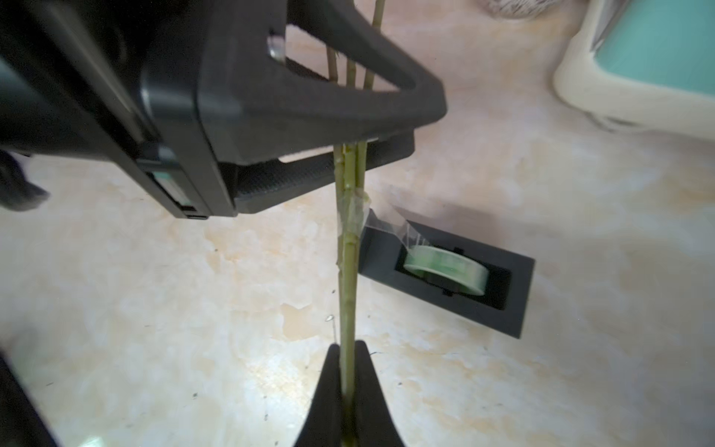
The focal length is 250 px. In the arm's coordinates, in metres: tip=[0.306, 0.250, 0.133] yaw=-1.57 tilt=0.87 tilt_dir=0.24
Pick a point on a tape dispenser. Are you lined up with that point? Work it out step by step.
Tape dispenser: at (516, 294)
Going straight down, the gripper lands at: (389, 337)
Offset right in the picture ≈ 0.080 m
Offset up in the picture ≈ 0.026 m
Picture right, in the arm's axes = (cos(yaw), sin(yaw)) = (cos(-1.57), sin(-1.57)) = (0.001, -1.000)
Picture up, in the arm's axes = (-sin(yaw), cos(yaw)) = (1.000, 0.001)
Move = offset right · picture right + offset up · picture up = 0.080 · (0.001, -1.000) + 0.026 · (1.000, 0.001) = (0.026, -0.080) m
New position = tip + move = (0.306, 0.250) + (0.026, -0.080) = (0.332, 0.170) m
Distance to move = √(0.026² + (-0.080)²) = 0.084 m
Lined up (within 0.02 m)? 0.084 ≥ 0.02, so no
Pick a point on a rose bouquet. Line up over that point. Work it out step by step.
Rose bouquet: at (347, 278)
Going straight down, the gripper lands at: (389, 337)
Offset right in the picture ≈ 0.006 m (measured in the arm's xy plane; from this camera angle, the point appears left of the landing spot)
Offset up in the picture ≈ 0.024 m
Picture right, in the arm's axes = (cos(yaw), sin(yaw)) = (cos(-1.57), sin(-1.57)) = (0.001, -1.000)
Picture up, in the arm's axes = (-sin(yaw), cos(yaw)) = (1.000, 0.001)
Move = offset right · picture right + offset up · picture up = 0.006 · (0.001, -1.000) + 0.024 · (1.000, 0.001) = (0.024, -0.006) m
New position = tip + move = (0.306, 0.250) + (0.024, -0.006) = (0.330, 0.244) m
Distance to move = √(0.024² + (-0.006)²) = 0.025 m
Lined up already (within 0.02 m)? 0.025 ≥ 0.02, so no
